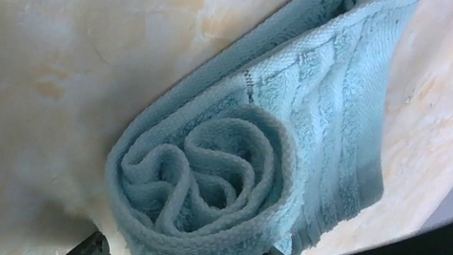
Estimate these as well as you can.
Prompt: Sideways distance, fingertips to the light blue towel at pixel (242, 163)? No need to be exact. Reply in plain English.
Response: 21mm to the right, approximately.

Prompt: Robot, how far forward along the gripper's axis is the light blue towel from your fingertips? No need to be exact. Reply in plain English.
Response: Approx. 6mm.

